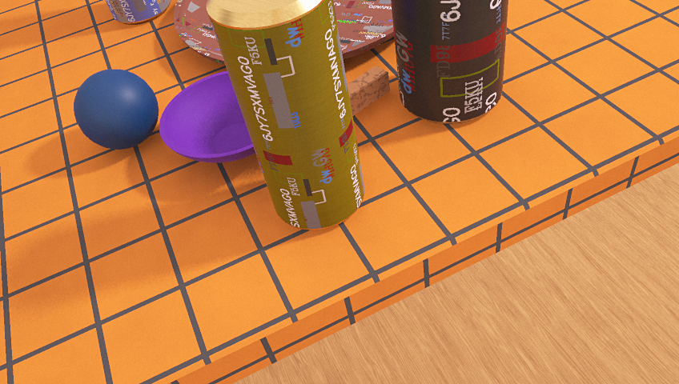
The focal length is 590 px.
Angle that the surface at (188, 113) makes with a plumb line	43°
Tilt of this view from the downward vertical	44°
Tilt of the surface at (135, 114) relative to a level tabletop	76°
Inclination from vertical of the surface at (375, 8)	90°
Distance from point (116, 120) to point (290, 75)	16.5 cm
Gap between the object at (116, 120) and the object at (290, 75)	9.9 cm
